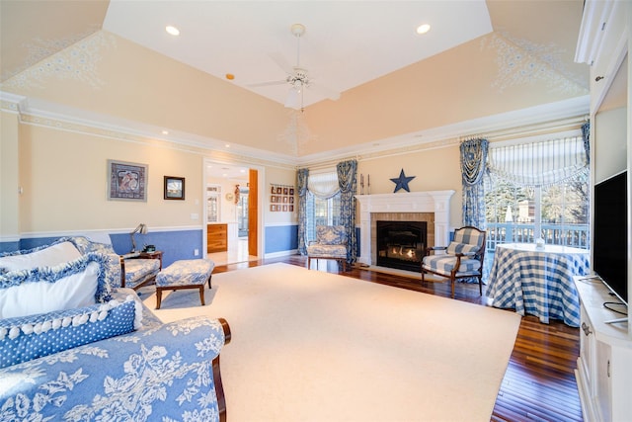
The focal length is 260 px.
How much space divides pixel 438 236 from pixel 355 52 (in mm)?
3398

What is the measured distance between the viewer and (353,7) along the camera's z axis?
2809mm

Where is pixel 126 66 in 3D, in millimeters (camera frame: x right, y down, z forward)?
(-2685, -2047, 3754)

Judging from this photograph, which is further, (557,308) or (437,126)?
(437,126)

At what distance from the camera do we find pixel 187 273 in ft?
11.3

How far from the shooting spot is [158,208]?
5277 mm

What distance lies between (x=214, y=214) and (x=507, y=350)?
10198mm

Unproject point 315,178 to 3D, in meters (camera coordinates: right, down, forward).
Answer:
(-0.01, -0.91, 7.37)

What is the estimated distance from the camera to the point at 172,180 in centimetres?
545

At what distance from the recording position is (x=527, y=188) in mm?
4176

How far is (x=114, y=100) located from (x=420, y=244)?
5846 mm

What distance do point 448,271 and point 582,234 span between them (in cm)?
188

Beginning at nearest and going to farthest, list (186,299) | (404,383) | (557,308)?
(404,383), (557,308), (186,299)

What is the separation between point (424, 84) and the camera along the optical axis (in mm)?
4070

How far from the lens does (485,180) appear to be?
14.7 feet

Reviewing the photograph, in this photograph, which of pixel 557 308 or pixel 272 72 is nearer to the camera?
pixel 557 308

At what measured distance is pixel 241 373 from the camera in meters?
2.04

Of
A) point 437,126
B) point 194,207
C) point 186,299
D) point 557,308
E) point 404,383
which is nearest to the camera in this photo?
point 404,383

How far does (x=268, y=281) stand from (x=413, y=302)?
2433mm

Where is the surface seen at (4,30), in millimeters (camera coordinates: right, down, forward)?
(-3134, -1818, 2660)

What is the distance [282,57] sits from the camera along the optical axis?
2.87 metres

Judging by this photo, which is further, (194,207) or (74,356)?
(194,207)

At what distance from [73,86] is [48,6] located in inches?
60.2
